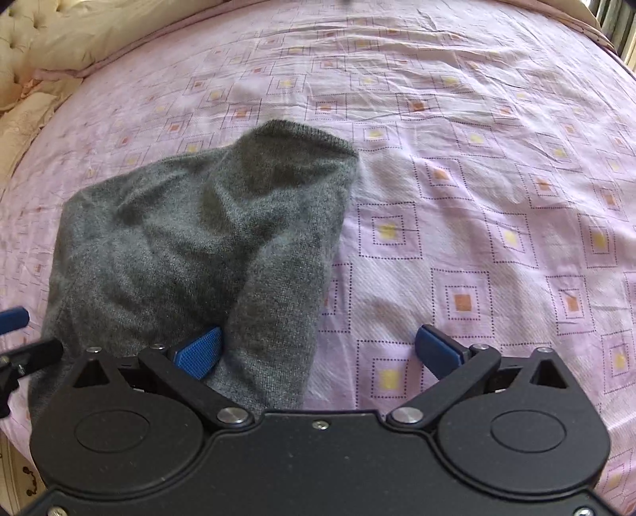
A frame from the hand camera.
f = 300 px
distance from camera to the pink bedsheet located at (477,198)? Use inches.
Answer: It's 6 in away.
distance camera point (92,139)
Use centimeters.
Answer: That's 29 cm.
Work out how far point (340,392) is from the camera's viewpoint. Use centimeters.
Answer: Point (340,392) sits about 13 cm away.
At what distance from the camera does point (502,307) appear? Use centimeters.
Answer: 13 cm from the camera.
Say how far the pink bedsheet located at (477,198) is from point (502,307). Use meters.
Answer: I'd say 0.06 m.
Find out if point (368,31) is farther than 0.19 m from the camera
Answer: yes
